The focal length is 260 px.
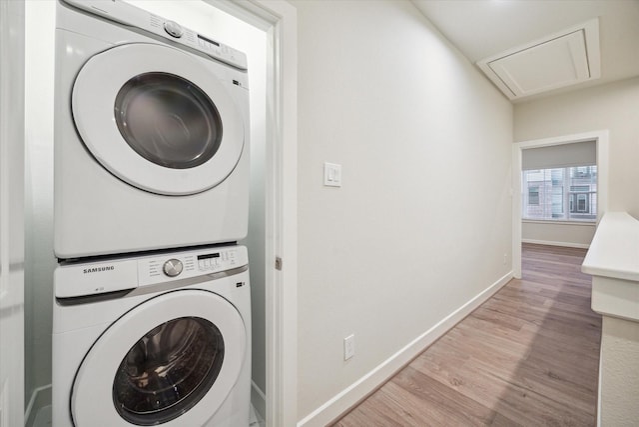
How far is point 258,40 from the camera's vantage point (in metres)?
1.37

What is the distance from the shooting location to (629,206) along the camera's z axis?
2936 millimetres

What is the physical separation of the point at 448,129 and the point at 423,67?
0.57 meters

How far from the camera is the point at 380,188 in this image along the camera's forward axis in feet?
5.08

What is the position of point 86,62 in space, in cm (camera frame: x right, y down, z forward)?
(-69, -45, 77)

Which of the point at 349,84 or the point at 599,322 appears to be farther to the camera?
the point at 599,322

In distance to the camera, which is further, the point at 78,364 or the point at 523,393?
the point at 523,393

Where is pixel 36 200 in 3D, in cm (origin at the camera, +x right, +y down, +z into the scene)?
(-138, -6, 126)

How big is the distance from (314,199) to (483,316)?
230 centimetres

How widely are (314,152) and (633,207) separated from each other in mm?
3968

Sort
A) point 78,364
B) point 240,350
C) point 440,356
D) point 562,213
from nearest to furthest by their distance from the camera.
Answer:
point 78,364 → point 240,350 → point 440,356 → point 562,213

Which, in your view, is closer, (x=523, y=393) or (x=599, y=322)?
(x=523, y=393)

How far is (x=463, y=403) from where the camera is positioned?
1.41 metres

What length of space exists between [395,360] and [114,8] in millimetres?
2134

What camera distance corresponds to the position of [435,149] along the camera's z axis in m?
2.03

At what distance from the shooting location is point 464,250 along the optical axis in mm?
2439

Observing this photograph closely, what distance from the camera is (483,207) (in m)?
2.79

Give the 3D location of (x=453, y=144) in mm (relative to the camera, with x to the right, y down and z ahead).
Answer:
(1176, -603, 2258)

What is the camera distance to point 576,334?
6.89 feet

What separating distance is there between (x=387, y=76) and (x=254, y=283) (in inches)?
57.5

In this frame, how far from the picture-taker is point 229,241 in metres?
1.10

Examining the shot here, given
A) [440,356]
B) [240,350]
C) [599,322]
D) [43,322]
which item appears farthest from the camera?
[599,322]

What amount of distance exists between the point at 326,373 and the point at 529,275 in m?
3.91
